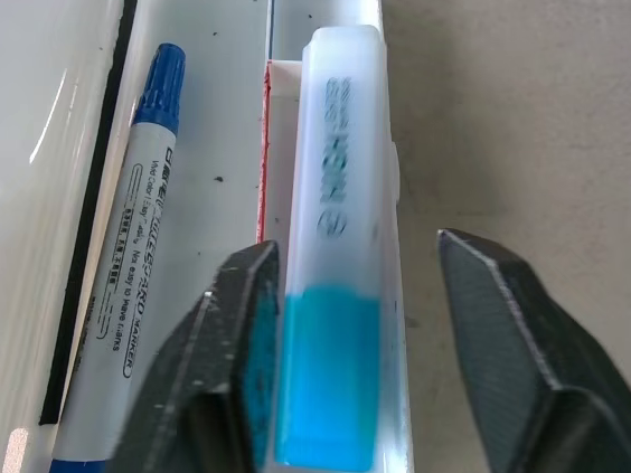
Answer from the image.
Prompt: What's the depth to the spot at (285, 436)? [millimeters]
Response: 95 mm

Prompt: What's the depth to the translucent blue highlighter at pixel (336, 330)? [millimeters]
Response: 99 mm

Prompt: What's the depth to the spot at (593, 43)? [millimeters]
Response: 162 mm

